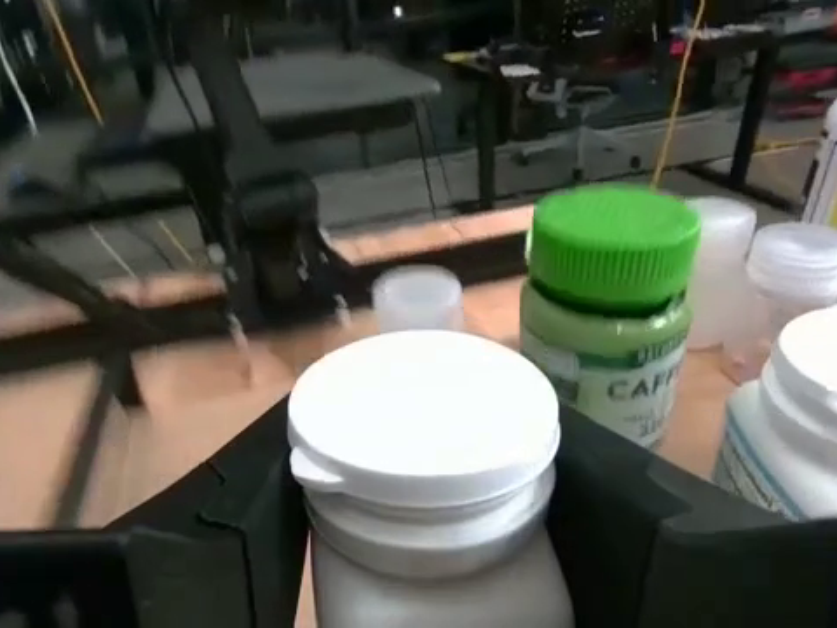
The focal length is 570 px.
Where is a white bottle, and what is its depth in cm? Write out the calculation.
Location: (424, 410)
Edges: (305, 491), (554, 474)
Span in the image = sqrt((554 - 305)**2 + (491 - 474)**2) = 250 px
Physical span ~ 3.4 cm
Depth = focal length * physical span / span in the image = 570 * 3.4 / 250 = 7.8 cm
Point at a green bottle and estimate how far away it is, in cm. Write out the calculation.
Location: (605, 316)
Edges: (521, 299), (688, 323)
Span in the image = sqrt((688 - 521)**2 + (323 - 299)**2) = 169 px
Physical span ~ 4.5 cm
Depth = focal length * physical span / span in the image = 570 * 4.5 / 169 = 15.2 cm
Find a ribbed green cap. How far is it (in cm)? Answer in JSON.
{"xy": [618, 232], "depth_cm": 14.6}
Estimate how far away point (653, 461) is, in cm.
7.4
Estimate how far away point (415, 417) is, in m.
0.077
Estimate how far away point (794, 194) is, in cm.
268.2
